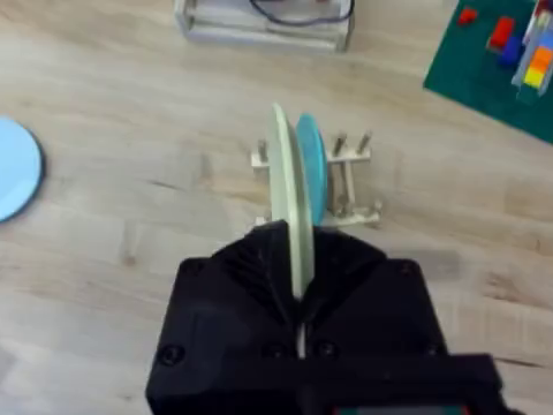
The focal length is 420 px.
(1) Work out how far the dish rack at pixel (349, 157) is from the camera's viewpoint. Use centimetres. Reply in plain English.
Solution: The camera is 44cm from the dish rack at pixel (349, 157).
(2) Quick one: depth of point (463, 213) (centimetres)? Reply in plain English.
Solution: Around 44cm.
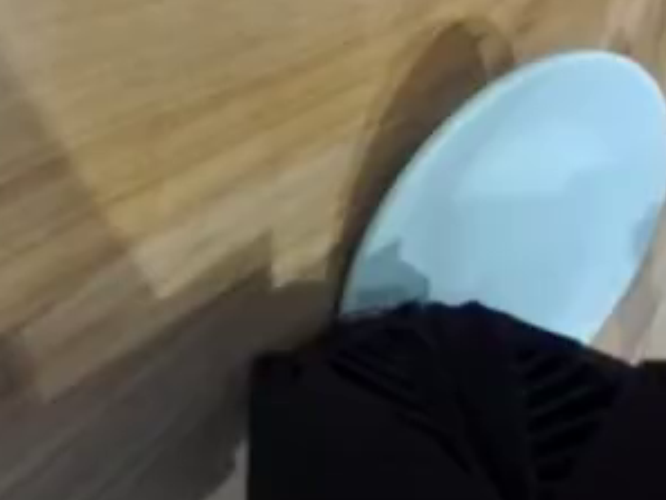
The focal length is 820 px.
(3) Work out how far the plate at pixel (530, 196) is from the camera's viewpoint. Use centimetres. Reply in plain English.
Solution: The camera is 21cm from the plate at pixel (530, 196).
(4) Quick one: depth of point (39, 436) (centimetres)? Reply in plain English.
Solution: Around 12cm.
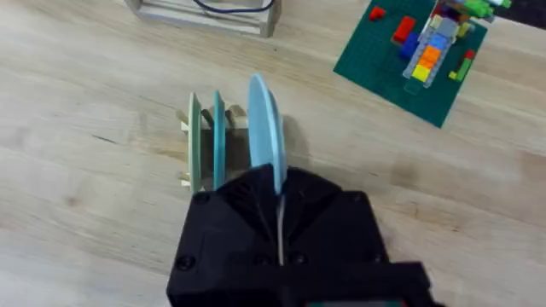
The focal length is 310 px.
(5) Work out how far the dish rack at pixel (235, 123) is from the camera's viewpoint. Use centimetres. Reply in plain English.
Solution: The camera is 38cm from the dish rack at pixel (235, 123).
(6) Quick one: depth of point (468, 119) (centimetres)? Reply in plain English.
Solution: Around 41cm.
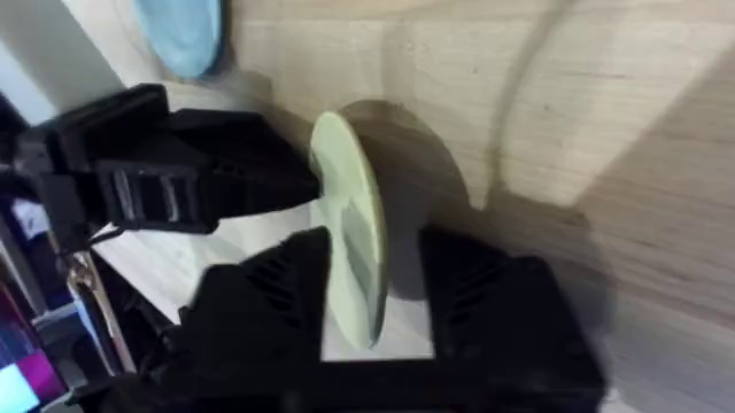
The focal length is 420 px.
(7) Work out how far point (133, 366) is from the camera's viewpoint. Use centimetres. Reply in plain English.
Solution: The camera is 136cm from point (133, 366).
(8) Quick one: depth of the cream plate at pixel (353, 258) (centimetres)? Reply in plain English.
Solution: Around 19cm.
